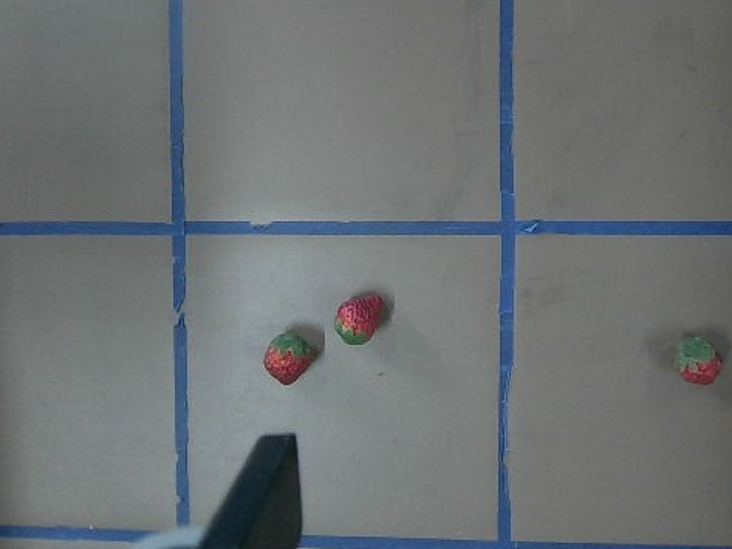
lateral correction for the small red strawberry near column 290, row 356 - left
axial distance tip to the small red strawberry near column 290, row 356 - 33.6cm
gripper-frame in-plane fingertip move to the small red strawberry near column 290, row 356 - left: 13.5cm, down: 9.5cm
